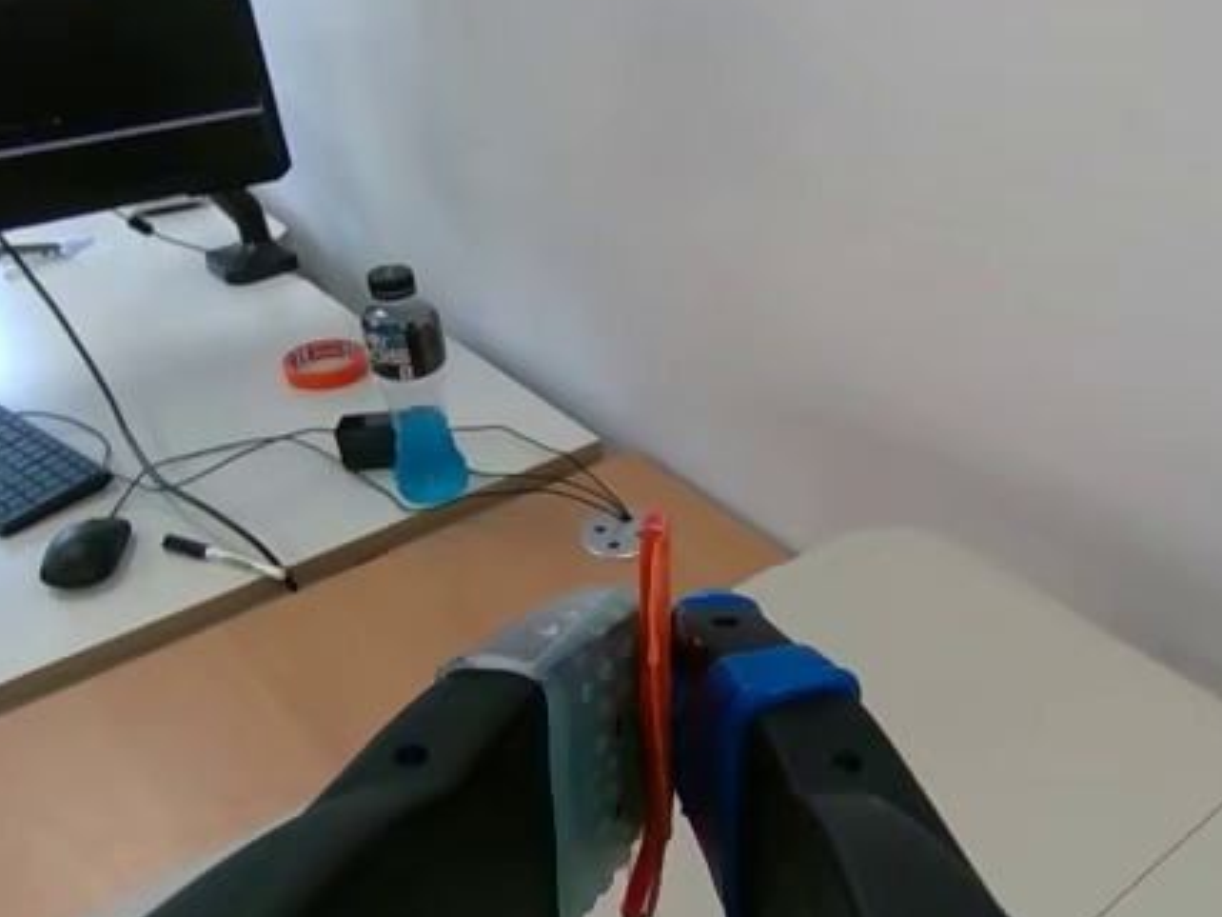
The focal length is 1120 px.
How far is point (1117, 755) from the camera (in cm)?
55.8
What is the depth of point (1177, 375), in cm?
68.1
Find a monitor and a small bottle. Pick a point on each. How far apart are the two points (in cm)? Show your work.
Monitor: at (32, 69), depth ~ 112.7 cm
Small bottle: at (406, 347), depth ~ 98.4 cm
Difference in the image plane ~ 53.9 cm
Depth difference = 112.7 - 98.4 = 14.3 cm
Straight-line distance = sqrt(difference in the image plane**2 + depth difference**2) = sqrt(53.9**2 + 14.3**2) = 55.8 cm
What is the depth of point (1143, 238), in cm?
65.8
